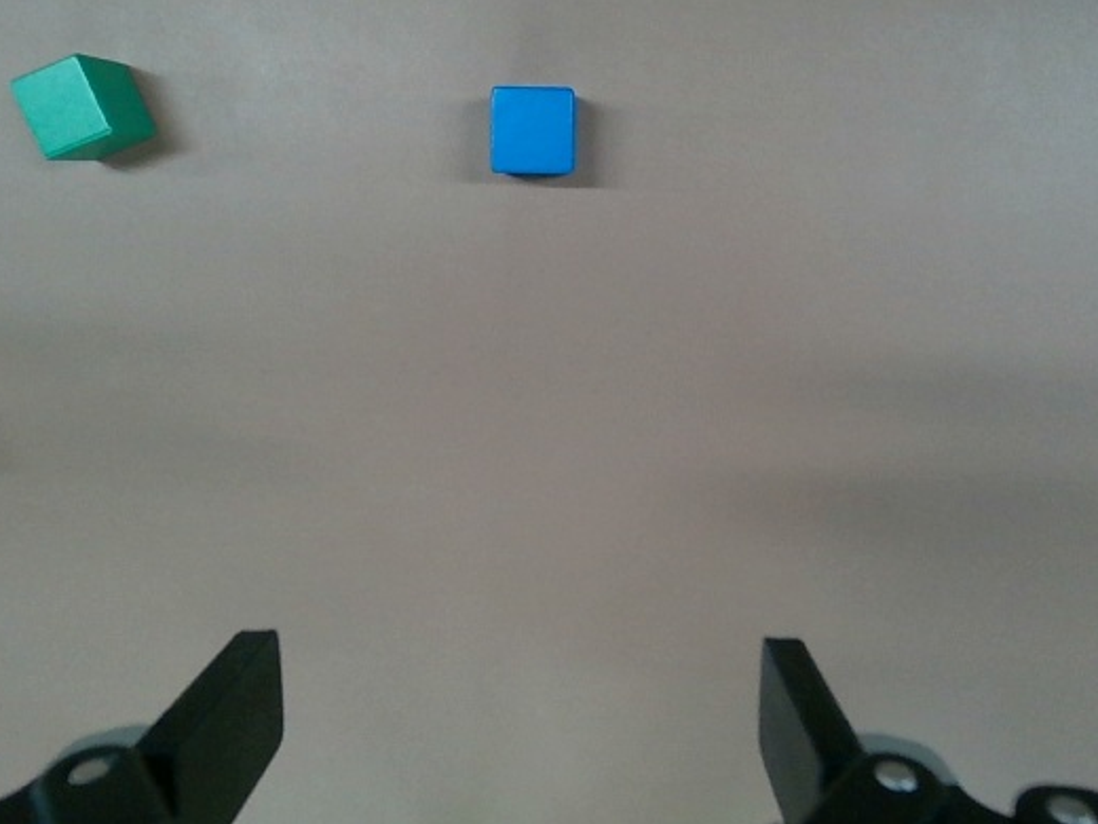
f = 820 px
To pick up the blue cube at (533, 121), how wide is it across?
4.8 cm
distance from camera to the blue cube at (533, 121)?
47.6 cm
